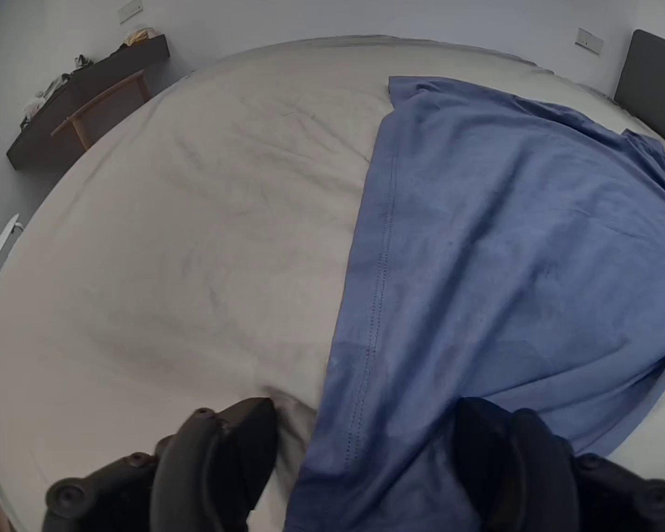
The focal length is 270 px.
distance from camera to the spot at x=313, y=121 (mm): 211
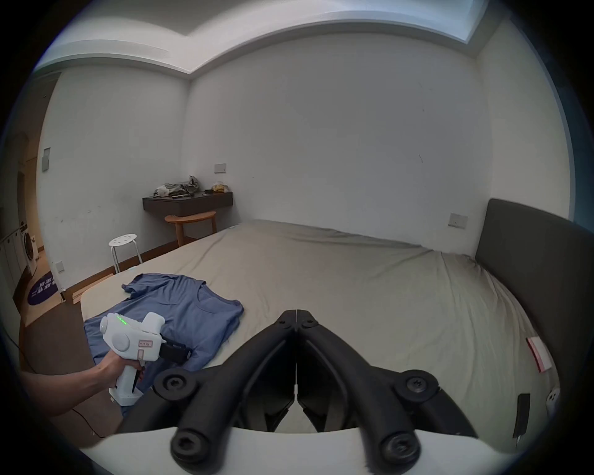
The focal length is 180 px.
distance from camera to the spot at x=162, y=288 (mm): 543
